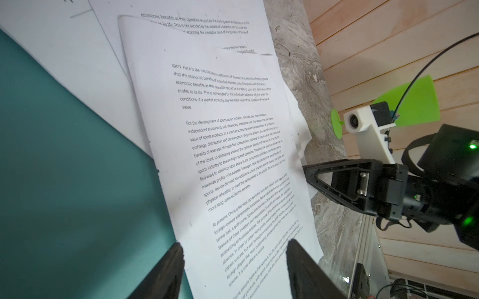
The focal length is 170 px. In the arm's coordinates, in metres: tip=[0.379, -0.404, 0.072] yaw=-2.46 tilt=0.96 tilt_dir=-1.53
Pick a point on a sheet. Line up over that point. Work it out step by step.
Sheet: at (210, 96)
Where the gripper would land: (189, 236)
Offset right in the image ~ 0.011 m
Offset up in the image ~ 0.120 m
Image right, in the arm's axes = (cos(yaw), sin(yaw)) = (cos(-2.46), sin(-2.46)) = (-0.777, -0.630)
Image up, in the arm's axes = (-sin(yaw), cos(yaw)) = (0.630, -0.777)
Move = offset right * image right + offset up * image up = 0.011 * (-0.777, -0.630) + 0.120 * (0.630, -0.777) = (0.067, -0.100) m
New position = tip + move = (0.379, -0.404) + (0.067, -0.100) = (0.446, -0.504) m
Distance to move = sqrt(0.067**2 + (-0.100)**2) = 0.120 m
Lined up before moving (within 0.02 m)? 0.120 >= 0.02, so no
